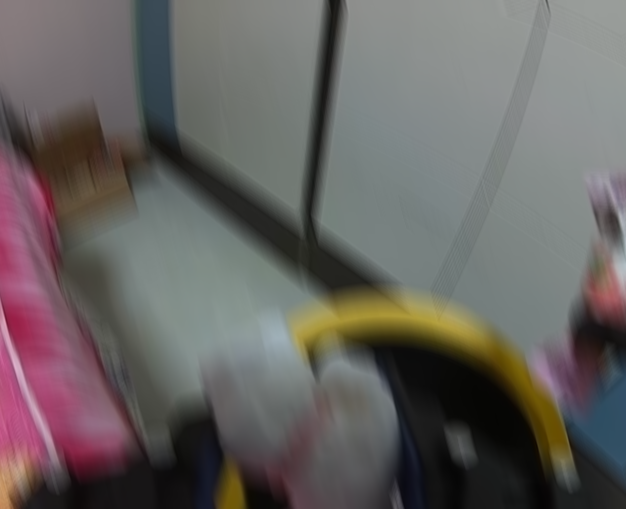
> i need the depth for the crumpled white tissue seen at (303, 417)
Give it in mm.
It's about 78mm away.
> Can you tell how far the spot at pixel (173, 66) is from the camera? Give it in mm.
1115mm.
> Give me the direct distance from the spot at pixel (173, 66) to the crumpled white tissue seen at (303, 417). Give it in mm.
Around 1356mm.
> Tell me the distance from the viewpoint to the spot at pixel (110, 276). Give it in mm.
Somewhere near 1012mm.
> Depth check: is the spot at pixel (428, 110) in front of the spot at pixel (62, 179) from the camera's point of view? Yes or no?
Yes
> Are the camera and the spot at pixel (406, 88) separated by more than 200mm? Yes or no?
Yes
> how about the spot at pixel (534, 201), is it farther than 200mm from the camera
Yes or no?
Yes
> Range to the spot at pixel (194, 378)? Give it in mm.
It's 795mm away.
